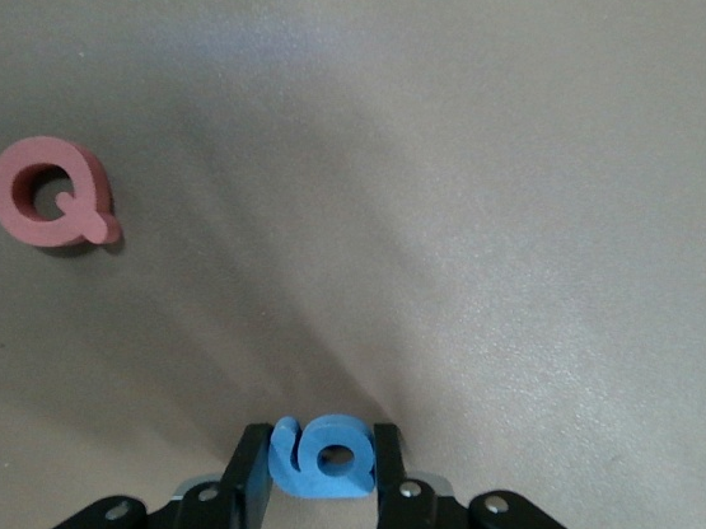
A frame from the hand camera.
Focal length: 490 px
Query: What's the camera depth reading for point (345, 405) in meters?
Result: 0.155
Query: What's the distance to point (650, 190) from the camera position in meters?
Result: 0.150
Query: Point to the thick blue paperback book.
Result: Not in this picture.
